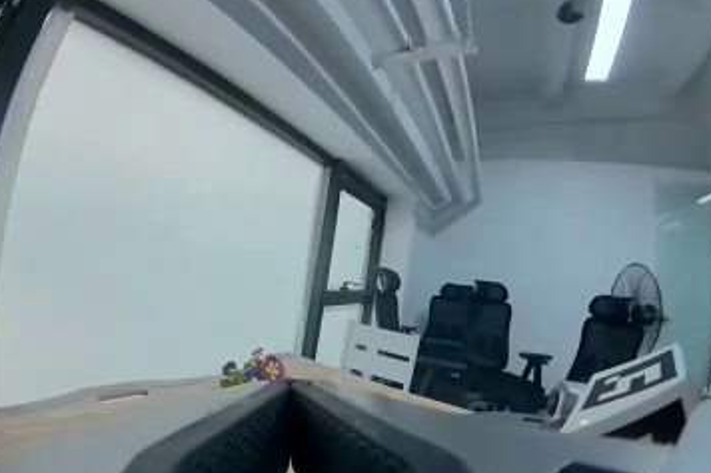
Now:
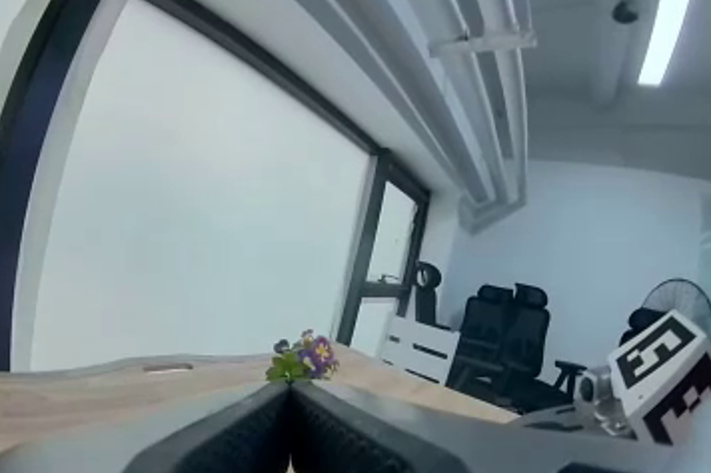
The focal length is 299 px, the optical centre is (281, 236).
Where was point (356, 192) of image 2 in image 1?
[311, 204]
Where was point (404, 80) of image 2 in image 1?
[351, 92]
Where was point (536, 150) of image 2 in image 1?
[488, 151]
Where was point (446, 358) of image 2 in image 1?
[409, 361]
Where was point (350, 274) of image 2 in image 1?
[311, 284]
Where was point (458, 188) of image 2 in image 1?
[413, 192]
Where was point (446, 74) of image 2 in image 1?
[392, 84]
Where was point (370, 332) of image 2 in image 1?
[333, 341]
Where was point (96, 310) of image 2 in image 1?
[53, 340]
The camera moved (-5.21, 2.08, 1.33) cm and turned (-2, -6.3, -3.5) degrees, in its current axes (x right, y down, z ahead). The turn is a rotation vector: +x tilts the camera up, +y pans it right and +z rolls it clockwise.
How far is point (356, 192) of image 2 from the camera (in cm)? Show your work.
In image 1: (311, 204)
Lens distortion: small
Corrected for the turn = (311, 204) rotated by (2, 6.3, 3.5) degrees = (347, 196)
Parallax in x = 347 - 356 = -9 px, too small to triangulate
Depth: about 173.5 cm
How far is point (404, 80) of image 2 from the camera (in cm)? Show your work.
In image 1: (351, 92)
Lens distortion: too large to triangulate
Depth: about 132.3 cm
